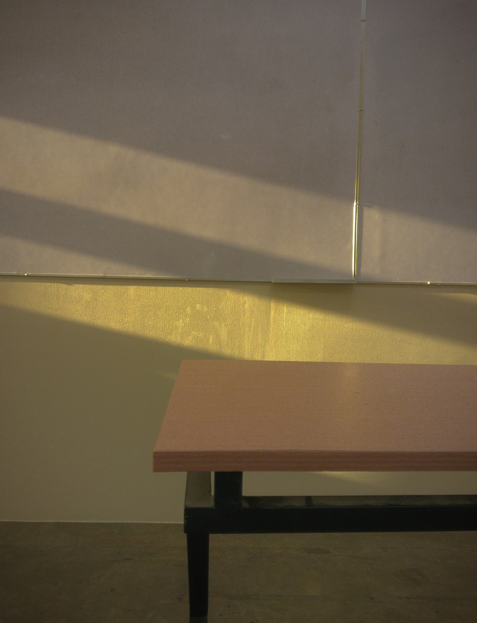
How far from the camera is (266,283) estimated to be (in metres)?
2.48

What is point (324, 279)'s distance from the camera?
2.45 m

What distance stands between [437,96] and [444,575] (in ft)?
6.34

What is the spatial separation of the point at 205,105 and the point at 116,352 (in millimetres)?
1122

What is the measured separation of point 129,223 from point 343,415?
5.21ft

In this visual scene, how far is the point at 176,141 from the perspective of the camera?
2394 mm

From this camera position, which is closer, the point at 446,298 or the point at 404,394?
the point at 404,394

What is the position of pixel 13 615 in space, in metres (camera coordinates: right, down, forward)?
(-0.74, 1.00, 1.88)

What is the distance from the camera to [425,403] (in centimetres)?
122

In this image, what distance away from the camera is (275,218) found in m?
2.43

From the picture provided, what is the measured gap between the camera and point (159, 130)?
2386 millimetres

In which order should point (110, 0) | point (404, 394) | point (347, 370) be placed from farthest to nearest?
point (110, 0) → point (347, 370) → point (404, 394)

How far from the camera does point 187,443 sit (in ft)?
3.01

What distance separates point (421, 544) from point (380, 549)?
19 cm

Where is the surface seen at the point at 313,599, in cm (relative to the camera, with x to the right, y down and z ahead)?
(26, 101, 200)

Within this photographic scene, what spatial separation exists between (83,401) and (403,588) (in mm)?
1487

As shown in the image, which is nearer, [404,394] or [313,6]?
[404,394]

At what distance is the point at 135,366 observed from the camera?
2514mm

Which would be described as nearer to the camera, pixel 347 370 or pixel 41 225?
pixel 347 370

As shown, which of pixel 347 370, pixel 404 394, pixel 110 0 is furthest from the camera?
pixel 110 0

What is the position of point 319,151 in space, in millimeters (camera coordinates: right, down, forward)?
(342, -676, 2403)

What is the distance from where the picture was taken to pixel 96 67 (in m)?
2.36

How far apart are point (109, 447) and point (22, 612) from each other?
0.76 meters
